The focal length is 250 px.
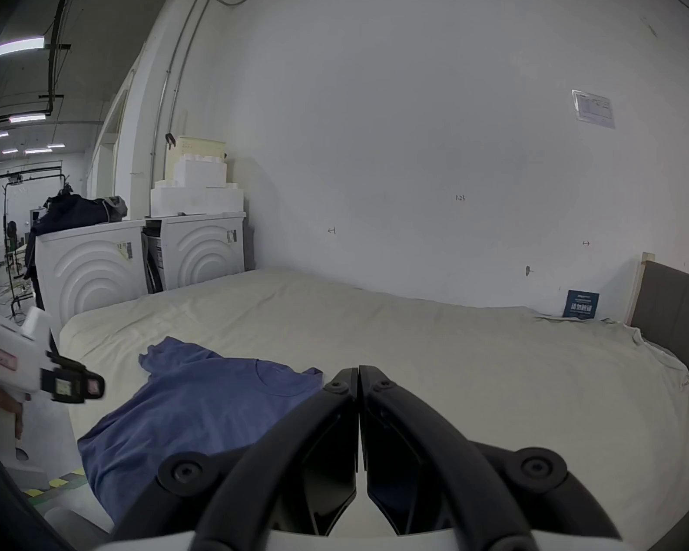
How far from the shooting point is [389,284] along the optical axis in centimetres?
119.4

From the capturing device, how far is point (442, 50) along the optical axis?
31.00 inches

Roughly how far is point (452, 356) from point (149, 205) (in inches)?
82.89

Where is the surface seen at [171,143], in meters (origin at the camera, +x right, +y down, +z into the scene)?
(-1.113, -0.809, 1.169)

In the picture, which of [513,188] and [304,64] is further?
[304,64]

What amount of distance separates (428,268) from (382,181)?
46.4 cm

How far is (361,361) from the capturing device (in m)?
0.585

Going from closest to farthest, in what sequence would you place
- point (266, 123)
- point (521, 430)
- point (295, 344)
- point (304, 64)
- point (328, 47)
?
point (521, 430) → point (295, 344) → point (328, 47) → point (304, 64) → point (266, 123)

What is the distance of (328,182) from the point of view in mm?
1244

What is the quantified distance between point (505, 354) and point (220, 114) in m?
2.372

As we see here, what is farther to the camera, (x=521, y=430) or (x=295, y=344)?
(x=295, y=344)

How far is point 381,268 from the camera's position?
3.935 ft

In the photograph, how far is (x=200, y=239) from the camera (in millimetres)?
1195

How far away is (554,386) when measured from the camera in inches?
15.66

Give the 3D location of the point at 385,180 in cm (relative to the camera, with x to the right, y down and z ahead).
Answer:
(19.0, -44.9, 109.6)

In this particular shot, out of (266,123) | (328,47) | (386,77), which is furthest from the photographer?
(266,123)

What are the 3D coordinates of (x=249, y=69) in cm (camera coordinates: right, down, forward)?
(-76.8, -155.5, 136.2)

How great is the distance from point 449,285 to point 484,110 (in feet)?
2.678

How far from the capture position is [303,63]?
3.781 ft

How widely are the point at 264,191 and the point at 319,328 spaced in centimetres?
110.2

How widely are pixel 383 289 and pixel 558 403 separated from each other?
92.6cm

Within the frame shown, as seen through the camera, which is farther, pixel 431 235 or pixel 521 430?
pixel 431 235

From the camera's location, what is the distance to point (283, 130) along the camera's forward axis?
132.3 cm
